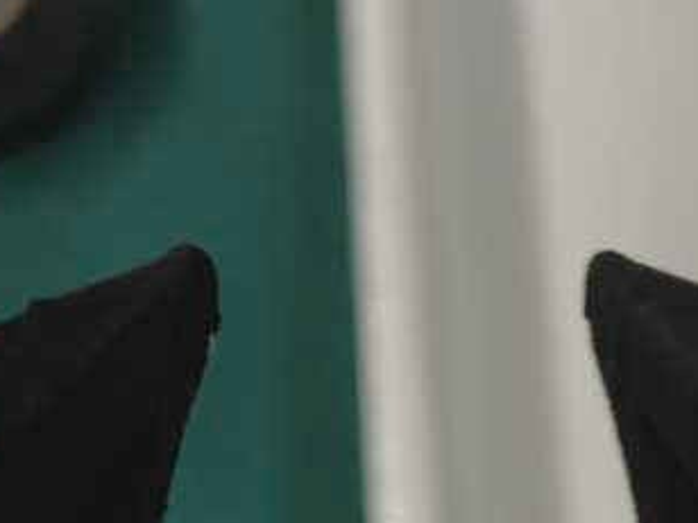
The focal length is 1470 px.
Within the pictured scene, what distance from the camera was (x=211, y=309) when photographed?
0.504 feet

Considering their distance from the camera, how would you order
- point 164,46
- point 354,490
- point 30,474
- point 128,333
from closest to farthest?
point 30,474 < point 128,333 < point 354,490 < point 164,46

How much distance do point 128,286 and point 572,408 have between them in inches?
6.61

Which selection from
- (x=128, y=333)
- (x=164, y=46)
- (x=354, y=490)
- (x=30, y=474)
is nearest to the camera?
(x=30, y=474)

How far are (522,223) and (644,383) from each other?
17.1cm

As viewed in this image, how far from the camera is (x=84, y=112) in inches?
11.89

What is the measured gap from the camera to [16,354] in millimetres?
115

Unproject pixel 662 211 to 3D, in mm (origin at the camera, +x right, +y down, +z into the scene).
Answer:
(65, -10, 303)

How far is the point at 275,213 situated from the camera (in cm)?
29.9

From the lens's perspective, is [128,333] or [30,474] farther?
[128,333]

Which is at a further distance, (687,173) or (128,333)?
(687,173)

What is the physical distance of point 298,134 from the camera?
11.98 inches

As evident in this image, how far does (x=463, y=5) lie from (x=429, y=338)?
93 millimetres

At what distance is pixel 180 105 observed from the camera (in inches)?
11.99

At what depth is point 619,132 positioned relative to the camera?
30.8 cm

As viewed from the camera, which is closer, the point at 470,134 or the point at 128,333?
the point at 128,333

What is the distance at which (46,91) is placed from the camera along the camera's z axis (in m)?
0.284

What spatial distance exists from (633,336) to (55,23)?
18.4 cm

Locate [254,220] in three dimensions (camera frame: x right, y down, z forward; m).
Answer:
(-0.019, -0.008, 0.298)

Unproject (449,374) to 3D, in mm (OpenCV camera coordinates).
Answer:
(20, 22, 288)

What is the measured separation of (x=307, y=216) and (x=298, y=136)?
0.057 feet

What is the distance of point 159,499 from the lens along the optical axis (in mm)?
135

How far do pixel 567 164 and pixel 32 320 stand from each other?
19.6 centimetres
